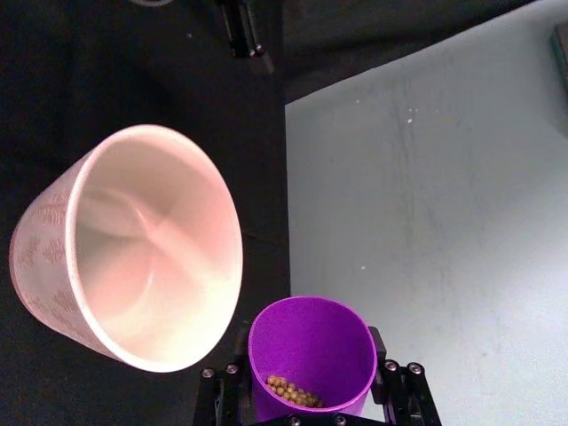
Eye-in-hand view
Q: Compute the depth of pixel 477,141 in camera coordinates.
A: ~71.9 centimeters.
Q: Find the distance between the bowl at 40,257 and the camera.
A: ~15.5 centimeters.
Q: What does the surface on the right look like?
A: Smooth, grey and slightly marked
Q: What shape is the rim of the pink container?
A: Round
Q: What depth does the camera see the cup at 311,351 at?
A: ~16.6 centimeters.
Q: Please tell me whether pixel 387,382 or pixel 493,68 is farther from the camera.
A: Pixel 493,68.
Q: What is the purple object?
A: A cup
